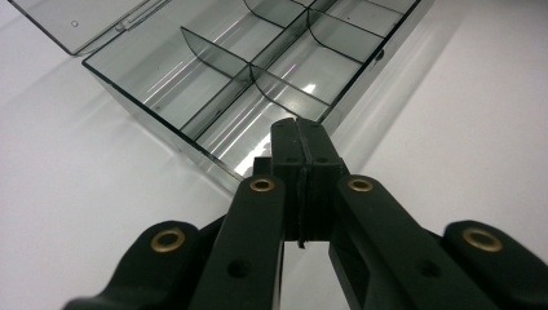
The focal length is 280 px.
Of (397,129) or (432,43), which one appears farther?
(432,43)

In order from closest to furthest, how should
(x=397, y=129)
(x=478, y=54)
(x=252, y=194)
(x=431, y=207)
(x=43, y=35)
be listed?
1. (x=252, y=194)
2. (x=431, y=207)
3. (x=397, y=129)
4. (x=478, y=54)
5. (x=43, y=35)

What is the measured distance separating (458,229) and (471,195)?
0.328ft

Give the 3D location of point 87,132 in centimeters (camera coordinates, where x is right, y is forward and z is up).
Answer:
(-12.0, 18.0, 1.5)

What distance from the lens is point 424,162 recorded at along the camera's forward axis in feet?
0.500

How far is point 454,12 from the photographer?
20.4 cm

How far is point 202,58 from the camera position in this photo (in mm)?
196

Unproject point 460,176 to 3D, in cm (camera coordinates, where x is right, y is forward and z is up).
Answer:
(9.8, 14.7, -1.1)

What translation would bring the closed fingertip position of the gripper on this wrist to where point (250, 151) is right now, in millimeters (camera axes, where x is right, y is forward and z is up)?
(-24, 50, 4)

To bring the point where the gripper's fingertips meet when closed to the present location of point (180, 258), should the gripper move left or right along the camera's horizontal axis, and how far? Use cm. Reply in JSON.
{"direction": "left", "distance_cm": 2.9}

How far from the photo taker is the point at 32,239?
149 mm

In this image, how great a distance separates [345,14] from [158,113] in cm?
15.3

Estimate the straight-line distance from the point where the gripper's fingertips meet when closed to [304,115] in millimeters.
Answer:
64

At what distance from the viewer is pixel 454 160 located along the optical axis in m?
0.151

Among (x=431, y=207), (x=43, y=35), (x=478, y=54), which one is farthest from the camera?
(x=43, y=35)

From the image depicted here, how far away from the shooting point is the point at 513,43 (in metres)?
0.186

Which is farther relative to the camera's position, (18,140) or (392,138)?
(18,140)

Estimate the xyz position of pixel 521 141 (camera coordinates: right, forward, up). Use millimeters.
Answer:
(136, 153, 8)

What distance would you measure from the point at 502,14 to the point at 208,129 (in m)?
0.221

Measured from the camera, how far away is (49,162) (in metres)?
0.171

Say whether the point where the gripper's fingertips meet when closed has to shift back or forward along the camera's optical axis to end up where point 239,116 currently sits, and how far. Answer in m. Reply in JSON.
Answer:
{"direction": "forward", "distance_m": 0.060}

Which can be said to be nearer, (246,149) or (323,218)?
(323,218)

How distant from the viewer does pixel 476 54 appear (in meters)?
0.184

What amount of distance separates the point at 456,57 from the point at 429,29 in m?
0.030

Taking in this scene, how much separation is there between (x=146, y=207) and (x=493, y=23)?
0.257 m

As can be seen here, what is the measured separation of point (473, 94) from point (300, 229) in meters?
0.152

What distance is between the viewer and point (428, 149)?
0.511ft
